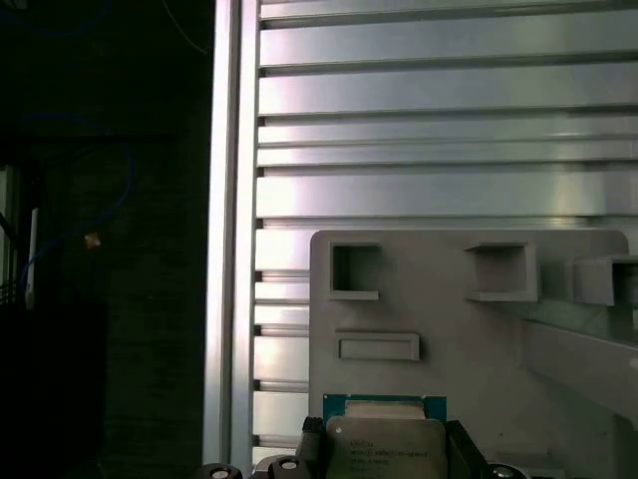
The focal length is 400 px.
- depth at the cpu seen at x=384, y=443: 0.141 meters
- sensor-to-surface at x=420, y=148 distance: 0.287 meters
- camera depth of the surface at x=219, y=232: 0.291 meters
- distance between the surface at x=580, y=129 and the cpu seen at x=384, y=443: 0.271 meters
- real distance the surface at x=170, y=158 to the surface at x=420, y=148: 1.110 meters
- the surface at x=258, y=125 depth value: 0.302 meters
